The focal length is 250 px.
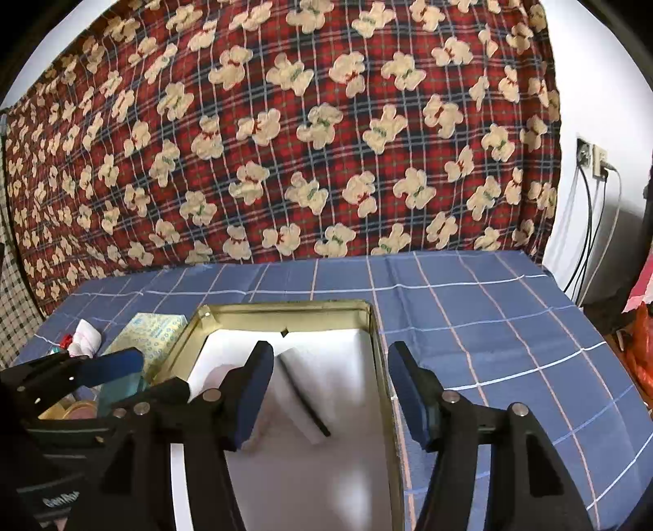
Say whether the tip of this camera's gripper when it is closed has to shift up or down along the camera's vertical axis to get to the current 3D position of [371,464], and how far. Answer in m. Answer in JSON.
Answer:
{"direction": "down", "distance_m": 0.100}

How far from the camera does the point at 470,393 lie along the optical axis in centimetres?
19.7

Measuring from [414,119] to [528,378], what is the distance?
0.400 metres

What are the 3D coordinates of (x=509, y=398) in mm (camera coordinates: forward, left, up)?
(182, -179, -116)

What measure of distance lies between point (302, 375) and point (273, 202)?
29.3cm

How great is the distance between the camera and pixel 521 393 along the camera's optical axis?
0.182 meters

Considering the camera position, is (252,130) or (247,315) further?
(252,130)

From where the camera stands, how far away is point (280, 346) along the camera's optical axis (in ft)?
0.866

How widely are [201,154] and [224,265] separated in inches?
8.47

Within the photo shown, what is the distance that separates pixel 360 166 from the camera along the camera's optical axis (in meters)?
0.378

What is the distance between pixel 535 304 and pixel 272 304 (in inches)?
14.86

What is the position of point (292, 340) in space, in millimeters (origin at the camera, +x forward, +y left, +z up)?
(271, 41, -65)

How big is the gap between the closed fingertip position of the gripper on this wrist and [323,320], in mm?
144

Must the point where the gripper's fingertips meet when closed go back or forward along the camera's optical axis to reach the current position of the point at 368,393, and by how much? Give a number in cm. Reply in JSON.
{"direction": "forward", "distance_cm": 7.7}

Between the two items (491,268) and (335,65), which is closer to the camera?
(335,65)

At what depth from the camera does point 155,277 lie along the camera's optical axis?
0.443 meters

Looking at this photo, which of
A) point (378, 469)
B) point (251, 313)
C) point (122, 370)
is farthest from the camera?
point (251, 313)

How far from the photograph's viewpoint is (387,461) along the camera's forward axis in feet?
0.486

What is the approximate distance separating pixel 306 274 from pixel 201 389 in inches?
9.91

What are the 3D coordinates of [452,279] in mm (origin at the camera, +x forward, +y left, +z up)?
(370, -198, 4)

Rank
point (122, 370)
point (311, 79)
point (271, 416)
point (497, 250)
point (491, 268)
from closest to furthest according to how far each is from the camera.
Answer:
point (122, 370) → point (271, 416) → point (311, 79) → point (491, 268) → point (497, 250)

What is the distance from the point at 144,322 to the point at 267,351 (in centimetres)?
22.8

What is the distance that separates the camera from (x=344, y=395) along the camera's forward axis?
0.208m

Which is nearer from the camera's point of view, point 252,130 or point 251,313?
point 251,313

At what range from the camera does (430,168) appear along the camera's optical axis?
14.57 inches

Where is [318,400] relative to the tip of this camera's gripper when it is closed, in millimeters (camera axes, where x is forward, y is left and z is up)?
(76, 11, -69)

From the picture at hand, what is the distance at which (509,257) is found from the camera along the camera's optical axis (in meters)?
0.410
